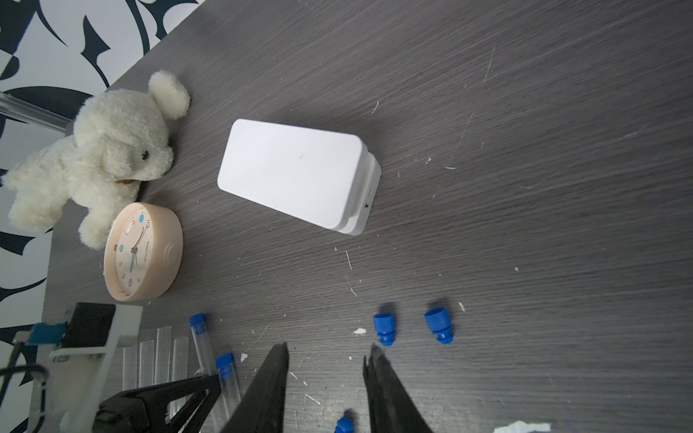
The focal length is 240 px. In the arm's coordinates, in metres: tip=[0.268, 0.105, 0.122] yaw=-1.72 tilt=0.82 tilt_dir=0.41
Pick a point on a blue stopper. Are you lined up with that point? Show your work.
Blue stopper: pixel (439, 320)
Going straight down, the gripper lands at: (407, 314)
Offset right in the image: about 0.025 m
Offset up in the image: about 0.000 m
Image right, in the arm's axes = (cos(yaw), sin(yaw)) = (cos(-1.72), sin(-1.72)) = (-0.149, -0.989)
Image up, in the arm's axes = (-sin(yaw), cos(yaw)) = (0.989, -0.149)
Move = offset right * image right + offset up * image up = 0.025 * (-0.149, -0.989) + 0.000 * (0.989, -0.149) = (-0.004, -0.025) m
New position = tip + move = (0.268, 0.105) + (-0.004, -0.025) = (0.264, 0.080) m
Length of the move = sqrt((-0.004)^2 + (-0.025)^2) = 0.025 m
Lined up (within 0.02 m)? 0.025 >= 0.02, so no
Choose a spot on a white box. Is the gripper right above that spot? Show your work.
White box: pixel (309, 173)
Going straight down, the gripper lands at: (407, 314)
Offset right in the image: about -0.055 m
Offset up in the image: about 0.100 m
Image right, in the arm's axes = (cos(yaw), sin(yaw)) = (cos(-1.72), sin(-1.72)) = (-0.149, -0.989)
Image up, in the arm's axes = (-sin(yaw), cos(yaw)) = (0.989, -0.149)
Move = offset right * image right + offset up * image up = -0.055 * (-0.149, -0.989) + 0.100 * (0.989, -0.149) = (0.107, 0.039) m
New position = tip + move = (0.268, 0.105) + (0.107, 0.039) = (0.375, 0.144) m
Length of the move = sqrt(0.107^2 + 0.039^2) = 0.114 m
Lined up (within 0.02 m)? 0.114 >= 0.02, so no
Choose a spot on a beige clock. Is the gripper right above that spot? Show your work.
Beige clock: pixel (143, 254)
Going straight down, the gripper lands at: (407, 314)
Offset right in the image: about -0.317 m
Offset up in the image: about 0.048 m
Image right, in the arm's axes = (cos(yaw), sin(yaw)) = (cos(-1.72), sin(-1.72)) = (-0.149, -0.989)
Image up, in the arm's axes = (-sin(yaw), cos(yaw)) = (0.989, -0.149)
Move = offset right * image right + offset up * image up = -0.317 * (-0.149, -0.989) + 0.048 * (0.989, -0.149) = (0.095, 0.306) m
New position = tip + move = (0.268, 0.105) + (0.095, 0.306) = (0.363, 0.411) m
Length of the move = sqrt(0.095^2 + 0.306^2) = 0.320 m
Lined up (within 0.02 m)? 0.320 >= 0.02, so no
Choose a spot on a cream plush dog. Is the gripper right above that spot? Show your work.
Cream plush dog: pixel (92, 167)
Going straight down, the gripper lands at: (407, 314)
Offset right in the image: about -0.334 m
Offset up in the image: about 0.142 m
Image right, in the arm's axes = (cos(yaw), sin(yaw)) = (cos(-1.72), sin(-1.72)) = (-0.149, -0.989)
Image up, in the arm's axes = (-sin(yaw), cos(yaw)) = (0.989, -0.149)
Move = offset right * image right + offset up * image up = -0.334 * (-0.149, -0.989) + 0.142 * (0.989, -0.149) = (0.190, 0.309) m
New position = tip + move = (0.268, 0.105) + (0.190, 0.309) = (0.458, 0.414) m
Length of the move = sqrt(0.190^2 + 0.309^2) = 0.363 m
Lined up (within 0.02 m)? 0.363 >= 0.02, so no
